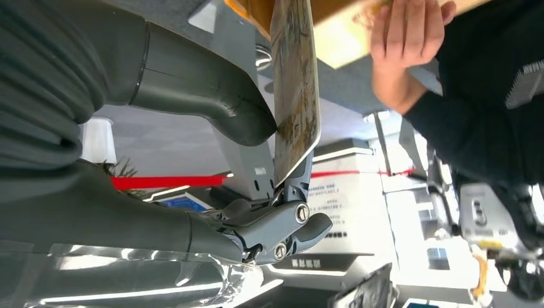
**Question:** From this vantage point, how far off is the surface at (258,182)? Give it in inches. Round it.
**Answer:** 49

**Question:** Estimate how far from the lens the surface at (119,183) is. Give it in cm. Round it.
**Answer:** 112

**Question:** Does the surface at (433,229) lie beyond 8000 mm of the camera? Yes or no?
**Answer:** no

